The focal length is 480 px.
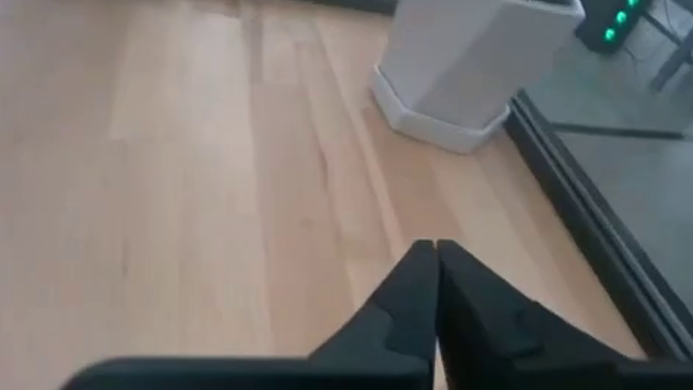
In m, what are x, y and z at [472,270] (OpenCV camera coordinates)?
(0.024, 0.014, 0.089)

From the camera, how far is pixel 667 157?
2.380 meters

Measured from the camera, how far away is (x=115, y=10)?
0.433 metres

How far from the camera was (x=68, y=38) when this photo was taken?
389mm

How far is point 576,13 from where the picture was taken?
327mm

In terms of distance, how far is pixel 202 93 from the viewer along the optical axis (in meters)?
0.382

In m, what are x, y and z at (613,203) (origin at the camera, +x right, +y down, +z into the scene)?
(1.160, 0.035, 1.970)

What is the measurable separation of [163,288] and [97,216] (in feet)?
0.203

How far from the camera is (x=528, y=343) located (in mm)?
62

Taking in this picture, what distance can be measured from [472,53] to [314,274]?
0.192 m

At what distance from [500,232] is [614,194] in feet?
6.553

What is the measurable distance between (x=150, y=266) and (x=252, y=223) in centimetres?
6.4

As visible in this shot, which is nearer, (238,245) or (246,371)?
(246,371)

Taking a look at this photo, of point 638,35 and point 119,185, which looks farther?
point 638,35

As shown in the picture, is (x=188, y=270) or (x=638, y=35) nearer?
(x=188, y=270)

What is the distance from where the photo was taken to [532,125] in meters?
0.434

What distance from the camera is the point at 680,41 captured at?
287.6 centimetres

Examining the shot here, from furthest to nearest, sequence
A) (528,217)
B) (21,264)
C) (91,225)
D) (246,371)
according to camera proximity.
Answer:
(528,217) → (91,225) → (21,264) → (246,371)

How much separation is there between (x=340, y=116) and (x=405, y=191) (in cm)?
9.2

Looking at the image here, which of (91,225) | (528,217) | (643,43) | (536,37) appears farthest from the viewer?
(643,43)

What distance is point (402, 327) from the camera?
68 millimetres

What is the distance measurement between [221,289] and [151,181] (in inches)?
3.58

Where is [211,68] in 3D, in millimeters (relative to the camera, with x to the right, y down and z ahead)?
(-112, -106, 408)
